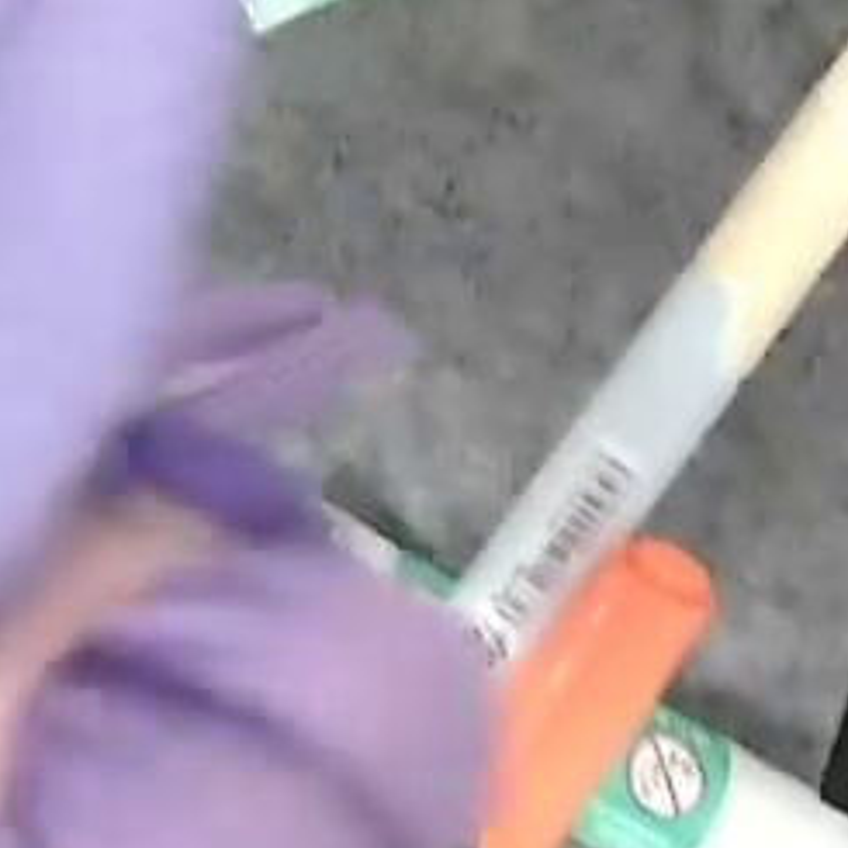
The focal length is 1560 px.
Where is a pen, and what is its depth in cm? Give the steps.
Location: (835, 157)
Opposite edges: (752, 170), (847, 239)
Apparent span = √((847 − 752)² + (239 − 170)²) = 117 px
True span ≈ 1.3 cm
Distance from the camera = focal length × true span ÷ apparent span = 1560 × 1.3 ÷ 117 = 17.3 cm
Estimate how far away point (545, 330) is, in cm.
19.2
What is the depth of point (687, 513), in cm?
19.5
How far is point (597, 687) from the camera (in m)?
0.164
